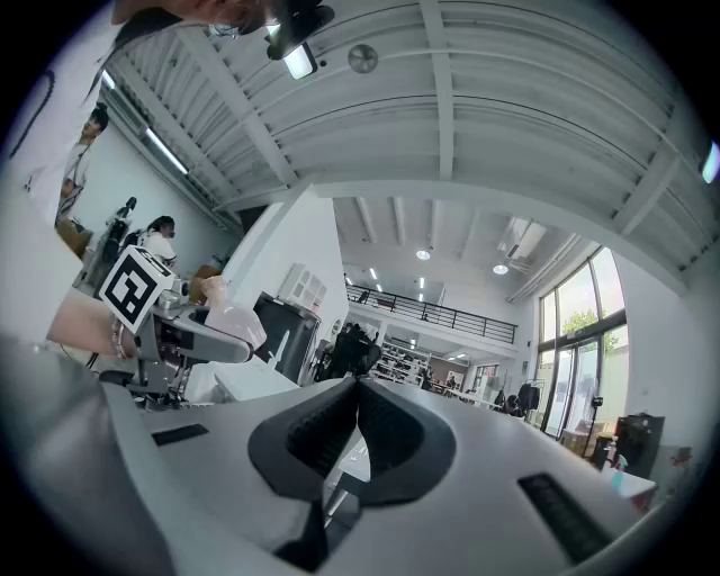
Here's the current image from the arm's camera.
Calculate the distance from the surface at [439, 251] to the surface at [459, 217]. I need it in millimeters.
1993 millimeters
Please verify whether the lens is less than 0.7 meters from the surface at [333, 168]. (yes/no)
no
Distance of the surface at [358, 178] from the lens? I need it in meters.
1.53 meters
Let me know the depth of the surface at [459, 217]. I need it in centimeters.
511 centimeters
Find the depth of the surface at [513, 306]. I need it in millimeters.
5756 millimeters
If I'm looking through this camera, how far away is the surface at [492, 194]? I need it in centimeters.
108 centimeters
